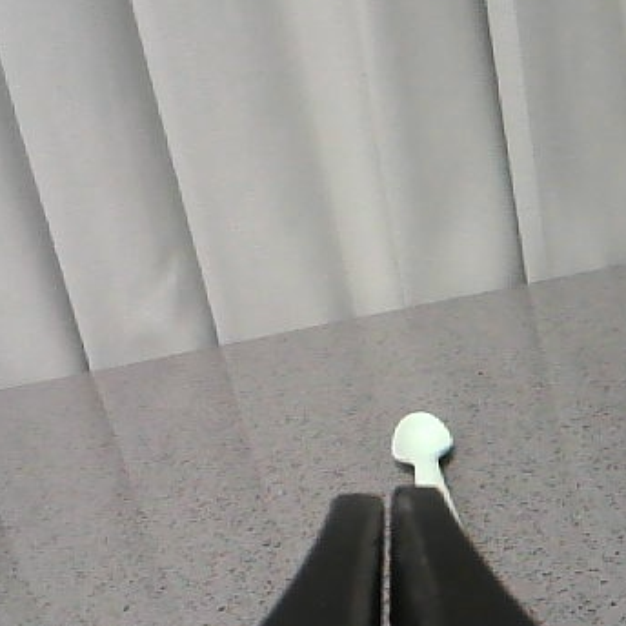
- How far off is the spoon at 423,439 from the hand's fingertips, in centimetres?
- My estimate: 36.3 centimeters.
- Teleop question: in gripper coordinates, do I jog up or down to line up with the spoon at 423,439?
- Go down.
